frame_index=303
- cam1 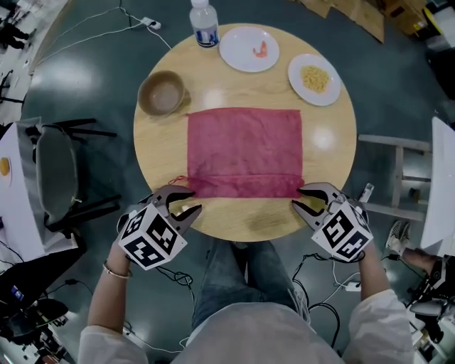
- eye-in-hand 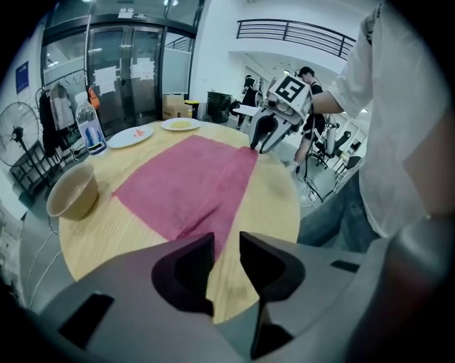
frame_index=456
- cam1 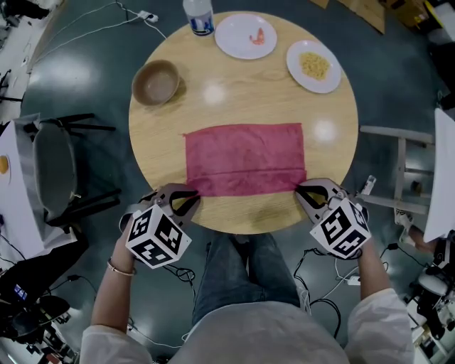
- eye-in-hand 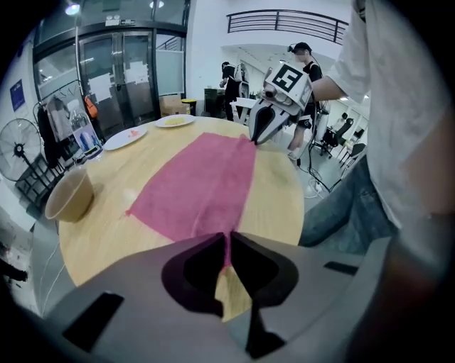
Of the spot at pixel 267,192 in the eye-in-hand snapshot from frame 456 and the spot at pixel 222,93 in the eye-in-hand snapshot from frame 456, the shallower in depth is the spot at pixel 267,192 in the eye-in-hand snapshot from frame 456.
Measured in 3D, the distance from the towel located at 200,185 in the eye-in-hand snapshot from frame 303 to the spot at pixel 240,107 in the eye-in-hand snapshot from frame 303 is 98 cm.
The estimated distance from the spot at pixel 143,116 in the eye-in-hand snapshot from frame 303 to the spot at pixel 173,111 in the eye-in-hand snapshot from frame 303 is 94 cm.
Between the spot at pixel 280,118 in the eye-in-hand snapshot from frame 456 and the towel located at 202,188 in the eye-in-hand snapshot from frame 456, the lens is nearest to the towel located at 202,188 in the eye-in-hand snapshot from frame 456.
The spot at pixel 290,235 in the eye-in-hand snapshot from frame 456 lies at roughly 12 cm from the camera.
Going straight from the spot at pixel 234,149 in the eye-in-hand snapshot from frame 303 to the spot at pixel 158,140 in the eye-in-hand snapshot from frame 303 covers 23 cm.
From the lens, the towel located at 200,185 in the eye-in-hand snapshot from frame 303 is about 19 cm away.
